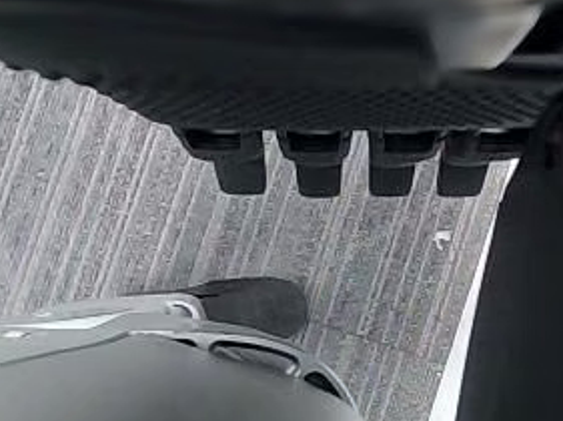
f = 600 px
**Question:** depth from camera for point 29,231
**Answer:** 63.1 centimetres

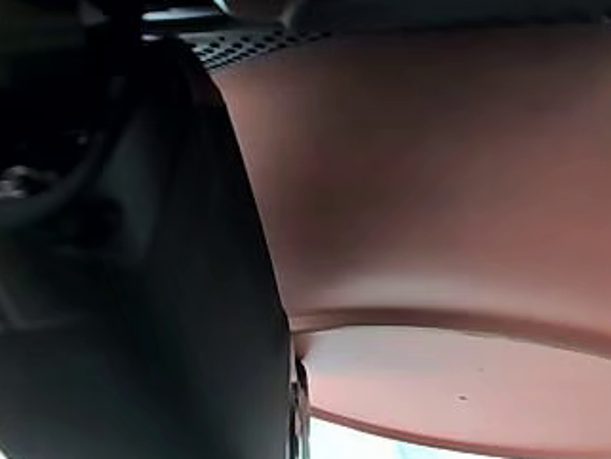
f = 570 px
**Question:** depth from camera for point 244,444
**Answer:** 7.3 centimetres

